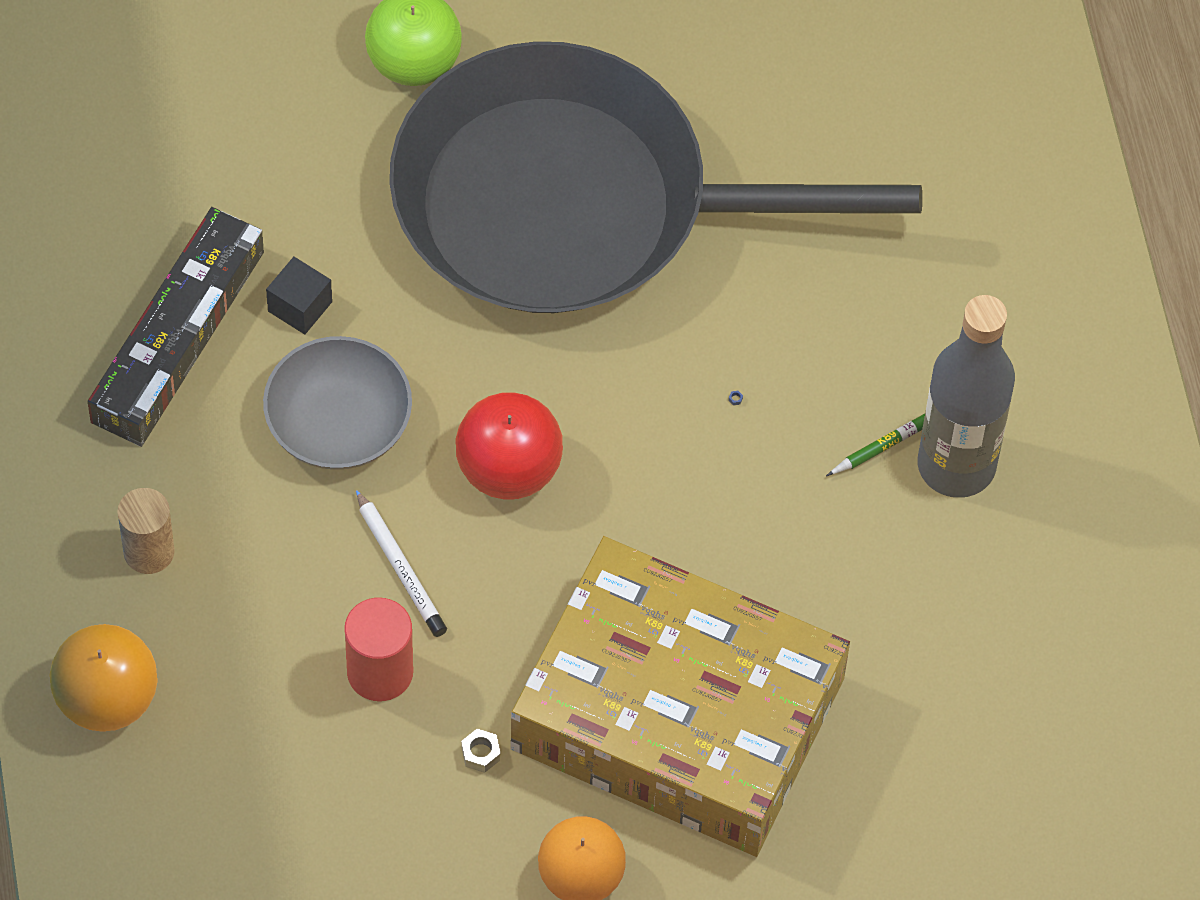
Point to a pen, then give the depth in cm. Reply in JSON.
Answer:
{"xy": [880, 445], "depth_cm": 365.4}

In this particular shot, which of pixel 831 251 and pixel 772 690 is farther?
pixel 831 251

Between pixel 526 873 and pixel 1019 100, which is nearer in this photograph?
pixel 526 873

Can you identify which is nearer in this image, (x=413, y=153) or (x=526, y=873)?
(x=526, y=873)

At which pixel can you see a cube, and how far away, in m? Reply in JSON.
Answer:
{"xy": [299, 295], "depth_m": 3.673}

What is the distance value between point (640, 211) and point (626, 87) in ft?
0.328

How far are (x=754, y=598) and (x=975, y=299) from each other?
0.302 m

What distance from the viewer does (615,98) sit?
148.79 inches

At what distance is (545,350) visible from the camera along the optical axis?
3.696 m

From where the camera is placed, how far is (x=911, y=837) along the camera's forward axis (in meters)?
3.519

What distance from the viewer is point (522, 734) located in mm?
3510

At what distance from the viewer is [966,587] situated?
3.612m

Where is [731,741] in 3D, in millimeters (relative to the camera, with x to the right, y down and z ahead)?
(94, 208, 3477)

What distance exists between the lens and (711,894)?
3.495 metres

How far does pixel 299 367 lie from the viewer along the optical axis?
12.026ft

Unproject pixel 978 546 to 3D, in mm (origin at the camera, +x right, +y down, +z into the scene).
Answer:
(282, 72, 3628)

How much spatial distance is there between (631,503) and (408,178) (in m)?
0.315

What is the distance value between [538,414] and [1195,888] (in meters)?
0.591

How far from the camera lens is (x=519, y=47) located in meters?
3.767
